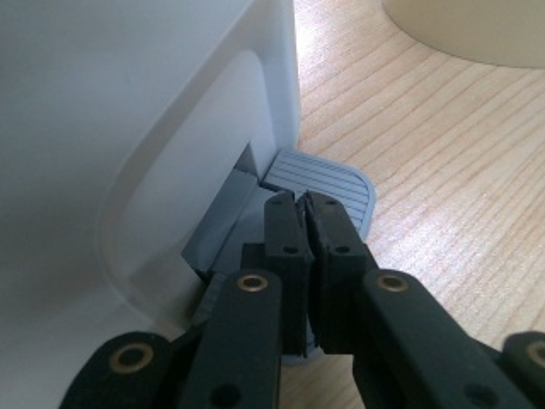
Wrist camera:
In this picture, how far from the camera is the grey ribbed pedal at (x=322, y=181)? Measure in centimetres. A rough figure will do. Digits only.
11
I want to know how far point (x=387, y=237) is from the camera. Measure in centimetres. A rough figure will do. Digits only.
13
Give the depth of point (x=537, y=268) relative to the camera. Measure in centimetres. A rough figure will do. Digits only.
12
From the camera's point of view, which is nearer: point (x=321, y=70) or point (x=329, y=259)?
point (x=329, y=259)
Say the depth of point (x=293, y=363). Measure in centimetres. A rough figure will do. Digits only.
11
